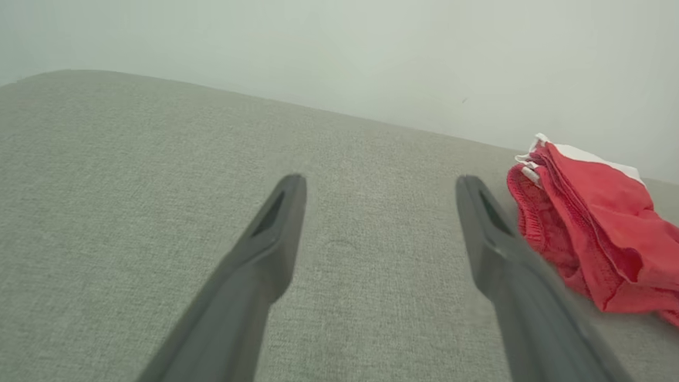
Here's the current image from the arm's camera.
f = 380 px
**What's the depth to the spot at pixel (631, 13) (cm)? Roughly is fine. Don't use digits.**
fifty-five centimetres

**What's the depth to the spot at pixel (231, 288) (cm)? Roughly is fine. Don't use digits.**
seven centimetres

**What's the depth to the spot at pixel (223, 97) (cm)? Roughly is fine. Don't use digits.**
forty-three centimetres

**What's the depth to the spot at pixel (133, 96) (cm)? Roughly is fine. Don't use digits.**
forty centimetres

